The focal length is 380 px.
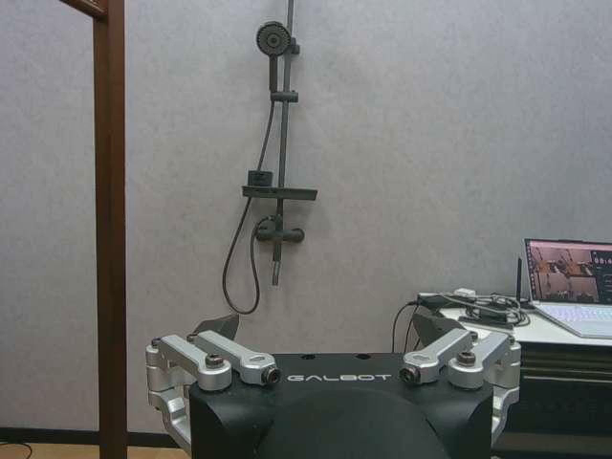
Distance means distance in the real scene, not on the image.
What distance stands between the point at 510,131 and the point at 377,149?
1.757 ft

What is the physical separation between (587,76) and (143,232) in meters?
1.87

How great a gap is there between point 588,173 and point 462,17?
802 mm

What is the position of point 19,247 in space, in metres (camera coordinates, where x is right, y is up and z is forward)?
(-1.181, -0.046, 1.531)

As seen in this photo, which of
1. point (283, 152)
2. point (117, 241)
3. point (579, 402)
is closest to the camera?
point (117, 241)

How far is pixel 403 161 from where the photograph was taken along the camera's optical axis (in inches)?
59.04

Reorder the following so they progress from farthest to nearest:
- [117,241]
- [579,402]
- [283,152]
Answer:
[283,152]
[579,402]
[117,241]

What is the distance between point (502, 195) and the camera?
4.968ft

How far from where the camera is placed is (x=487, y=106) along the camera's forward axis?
4.852 ft

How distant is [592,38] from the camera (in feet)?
4.77

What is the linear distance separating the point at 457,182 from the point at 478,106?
306mm

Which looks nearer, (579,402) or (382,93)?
(579,402)

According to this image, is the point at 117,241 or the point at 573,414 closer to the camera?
the point at 117,241

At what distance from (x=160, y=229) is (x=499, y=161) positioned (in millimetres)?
1395

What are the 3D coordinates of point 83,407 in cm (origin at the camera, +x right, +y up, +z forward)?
(-95.9, -73.7, 160.0)

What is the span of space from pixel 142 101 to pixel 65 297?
2.844 feet

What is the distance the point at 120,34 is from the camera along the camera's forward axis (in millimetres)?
676

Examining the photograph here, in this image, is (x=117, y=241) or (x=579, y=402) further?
(x=579, y=402)

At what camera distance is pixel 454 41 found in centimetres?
145.3

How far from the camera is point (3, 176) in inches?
59.14

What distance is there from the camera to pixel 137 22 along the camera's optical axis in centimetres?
144.5

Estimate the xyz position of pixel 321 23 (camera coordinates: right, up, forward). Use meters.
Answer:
(0.055, 0.823, 1.447)

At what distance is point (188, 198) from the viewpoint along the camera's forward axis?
1.51m
